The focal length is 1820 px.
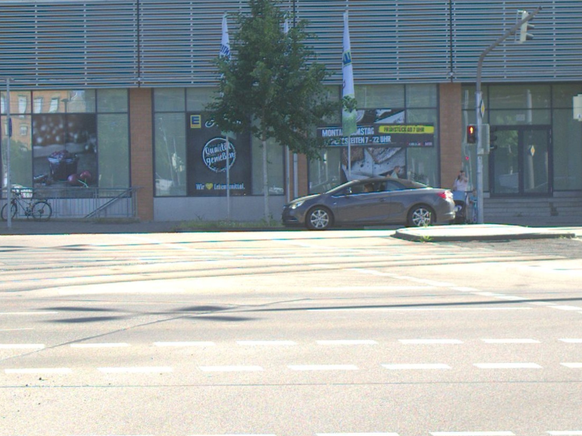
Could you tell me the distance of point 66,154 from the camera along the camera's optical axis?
6312 cm

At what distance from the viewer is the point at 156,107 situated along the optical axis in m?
63.0

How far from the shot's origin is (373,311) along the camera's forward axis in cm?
1834

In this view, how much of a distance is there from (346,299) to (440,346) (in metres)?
5.22

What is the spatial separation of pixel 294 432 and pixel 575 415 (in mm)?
2002

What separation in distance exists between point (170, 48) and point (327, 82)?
10.8m

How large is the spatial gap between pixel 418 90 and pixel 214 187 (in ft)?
25.7

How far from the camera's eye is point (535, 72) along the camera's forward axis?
6240 centimetres

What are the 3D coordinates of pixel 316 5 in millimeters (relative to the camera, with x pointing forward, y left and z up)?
(62402, -876, 7254)

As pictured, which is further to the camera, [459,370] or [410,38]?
[410,38]

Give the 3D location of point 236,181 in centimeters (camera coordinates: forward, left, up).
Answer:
(6313, 188, 125)

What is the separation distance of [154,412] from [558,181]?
5490 centimetres

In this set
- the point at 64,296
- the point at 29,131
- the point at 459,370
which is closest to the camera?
the point at 459,370

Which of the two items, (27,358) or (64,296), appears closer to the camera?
(27,358)

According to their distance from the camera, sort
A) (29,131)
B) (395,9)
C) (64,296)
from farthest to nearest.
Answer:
(395,9) → (29,131) → (64,296)

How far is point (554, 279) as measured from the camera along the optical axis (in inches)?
911

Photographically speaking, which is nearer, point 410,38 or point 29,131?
point 29,131

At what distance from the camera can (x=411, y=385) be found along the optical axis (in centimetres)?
1262

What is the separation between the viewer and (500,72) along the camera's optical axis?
62.4 metres

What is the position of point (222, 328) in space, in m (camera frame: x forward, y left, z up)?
(16.37, 0.62, -0.99)

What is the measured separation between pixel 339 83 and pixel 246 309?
35906 mm

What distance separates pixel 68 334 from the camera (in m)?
15.8

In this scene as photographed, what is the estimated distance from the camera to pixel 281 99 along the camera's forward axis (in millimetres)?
53567
